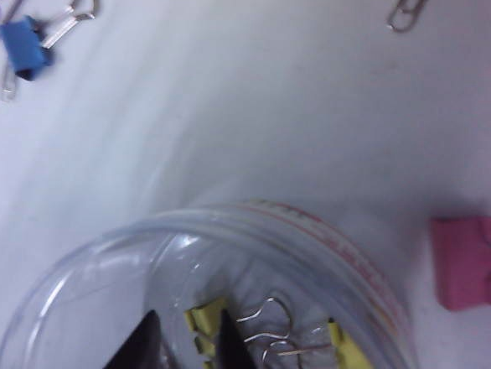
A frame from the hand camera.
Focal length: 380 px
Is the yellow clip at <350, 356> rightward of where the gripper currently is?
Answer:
yes
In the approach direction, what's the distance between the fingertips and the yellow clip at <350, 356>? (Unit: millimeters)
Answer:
11 millimeters
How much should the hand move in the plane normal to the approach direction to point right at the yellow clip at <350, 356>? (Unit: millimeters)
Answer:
right by 48 millimeters, then down by 34 millimeters
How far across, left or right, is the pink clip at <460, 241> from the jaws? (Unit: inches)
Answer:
right by 3.0 inches
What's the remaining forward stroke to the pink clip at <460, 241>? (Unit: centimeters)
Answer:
2.2 centimeters
